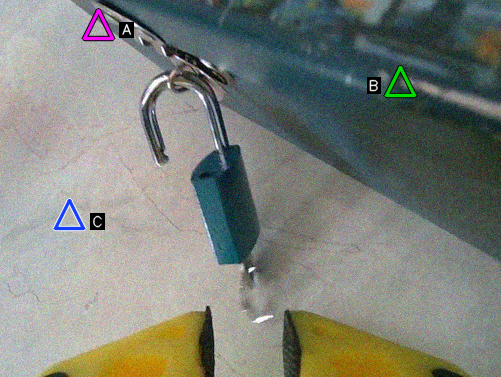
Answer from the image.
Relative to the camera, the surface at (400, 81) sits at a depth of 4.1 centimetres.
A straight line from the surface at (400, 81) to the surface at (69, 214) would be 17.8 centimetres long.
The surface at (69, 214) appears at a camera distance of 18.3 centimetres.
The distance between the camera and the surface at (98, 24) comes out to 23.2 centimetres.
